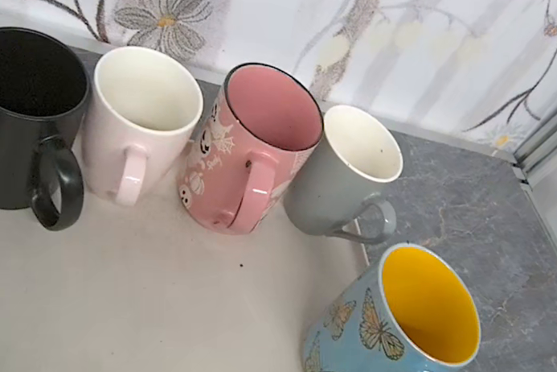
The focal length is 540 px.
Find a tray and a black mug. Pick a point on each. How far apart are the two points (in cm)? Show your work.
Tray: pixel (96, 348), depth ≈ 36.8 cm
Black mug: pixel (6, 130), depth ≈ 34.2 cm
Difference across the image ≈ 14.6 cm
Depth difference = 36.8 − 34.2 = 2.6 cm
Total distance = √(difference across the image² + depth difference²) = √(14.6² + 2.6²) = 14.8 cm
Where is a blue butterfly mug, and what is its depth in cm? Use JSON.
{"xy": [382, 340], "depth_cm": 35.3}
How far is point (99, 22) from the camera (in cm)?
57.7
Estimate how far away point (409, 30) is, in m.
0.660
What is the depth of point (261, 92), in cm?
44.7
